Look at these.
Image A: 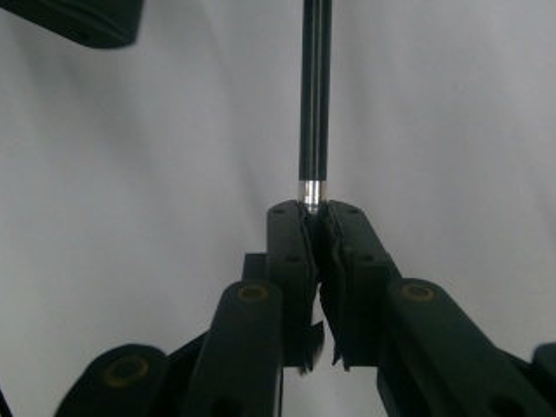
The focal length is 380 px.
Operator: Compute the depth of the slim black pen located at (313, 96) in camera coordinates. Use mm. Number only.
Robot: 81
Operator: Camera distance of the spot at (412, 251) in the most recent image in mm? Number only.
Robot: 149
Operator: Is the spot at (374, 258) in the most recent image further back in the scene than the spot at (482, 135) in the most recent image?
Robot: no
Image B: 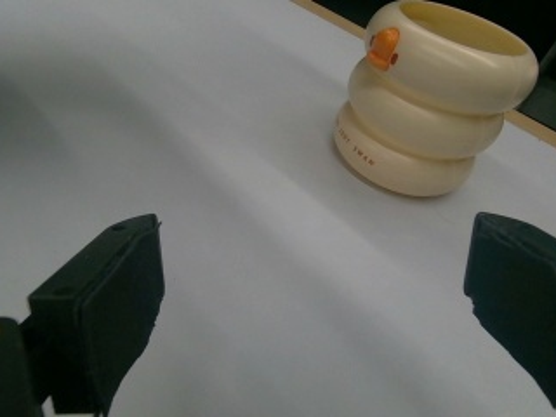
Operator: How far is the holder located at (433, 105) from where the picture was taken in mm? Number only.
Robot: 209
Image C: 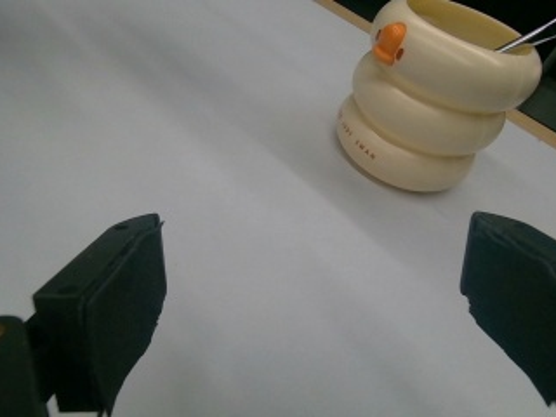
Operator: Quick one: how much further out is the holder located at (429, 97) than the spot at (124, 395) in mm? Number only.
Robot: 72
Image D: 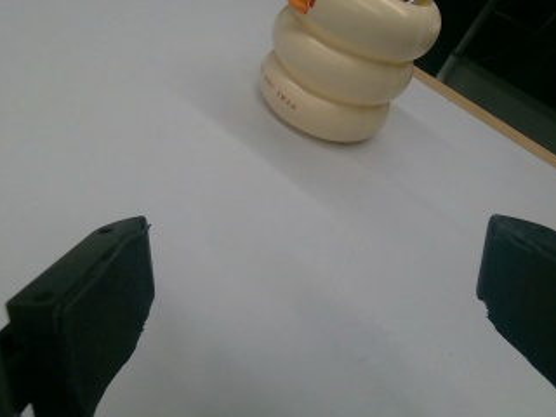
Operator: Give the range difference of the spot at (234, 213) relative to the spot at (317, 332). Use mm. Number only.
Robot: 33
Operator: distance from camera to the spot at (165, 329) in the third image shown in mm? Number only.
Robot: 159
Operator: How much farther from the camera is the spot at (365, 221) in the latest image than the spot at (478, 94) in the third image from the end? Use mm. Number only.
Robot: 33
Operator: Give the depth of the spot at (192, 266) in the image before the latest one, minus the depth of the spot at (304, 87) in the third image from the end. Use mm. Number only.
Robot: -160
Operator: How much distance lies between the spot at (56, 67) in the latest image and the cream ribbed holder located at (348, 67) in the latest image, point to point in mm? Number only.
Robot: 183
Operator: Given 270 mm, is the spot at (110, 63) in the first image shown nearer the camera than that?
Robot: yes
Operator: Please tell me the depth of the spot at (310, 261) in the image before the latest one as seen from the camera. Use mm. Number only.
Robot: 202
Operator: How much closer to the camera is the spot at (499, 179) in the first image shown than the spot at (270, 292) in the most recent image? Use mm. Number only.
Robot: 31
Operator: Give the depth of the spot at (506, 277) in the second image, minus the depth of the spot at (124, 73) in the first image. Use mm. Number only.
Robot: -66
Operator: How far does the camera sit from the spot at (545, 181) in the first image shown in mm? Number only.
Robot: 146
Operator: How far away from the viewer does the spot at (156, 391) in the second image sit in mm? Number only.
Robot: 143
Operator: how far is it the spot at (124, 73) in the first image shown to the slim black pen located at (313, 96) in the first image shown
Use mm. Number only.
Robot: 98
